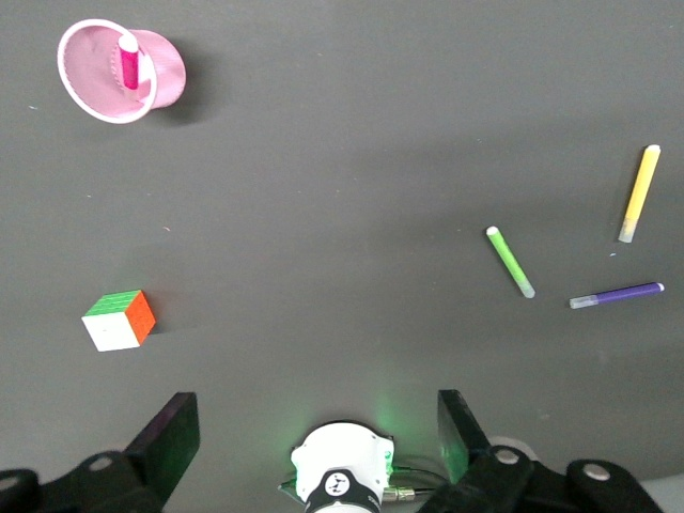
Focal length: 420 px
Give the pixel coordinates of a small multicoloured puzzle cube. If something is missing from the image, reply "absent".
column 120, row 319
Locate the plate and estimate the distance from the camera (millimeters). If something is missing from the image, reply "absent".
absent
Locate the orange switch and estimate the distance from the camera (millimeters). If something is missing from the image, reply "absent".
absent
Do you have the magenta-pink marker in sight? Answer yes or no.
yes
